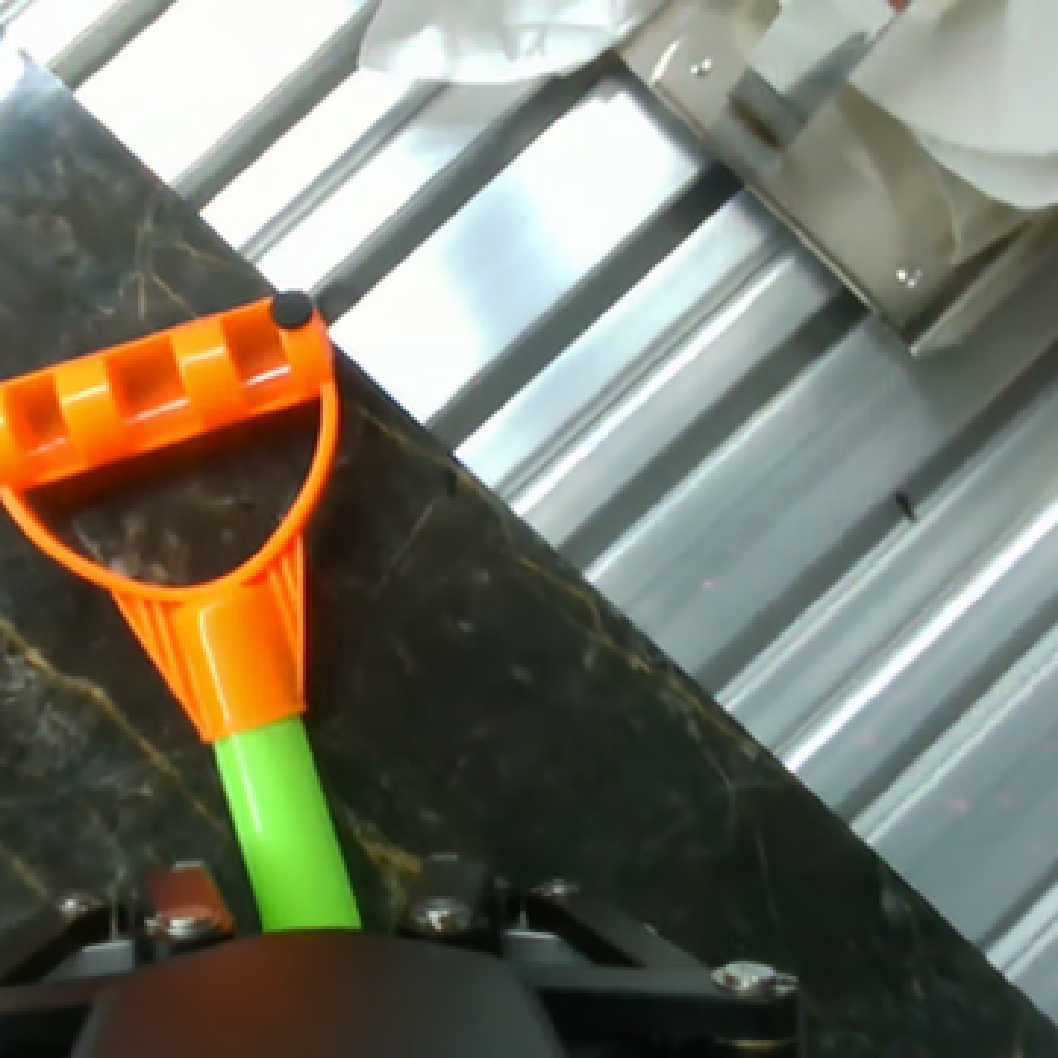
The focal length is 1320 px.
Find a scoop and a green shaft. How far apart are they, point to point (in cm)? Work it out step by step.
Scoop: at (242, 365), depth ≈ 28.4 cm
Green shaft: at (265, 765), depth ≈ 26.7 cm
Offset in the image plane ≈ 8.3 cm
Depth offset = 28.4 - 26.7 = 1.7 cm
Distance = sqrt(offset in the image plane^2 + depth offset^2) = sqrt(8.3^2 + 1.7^2) = 8.5 cm
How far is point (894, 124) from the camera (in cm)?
29.6
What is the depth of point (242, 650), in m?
0.271
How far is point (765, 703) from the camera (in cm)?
29.0
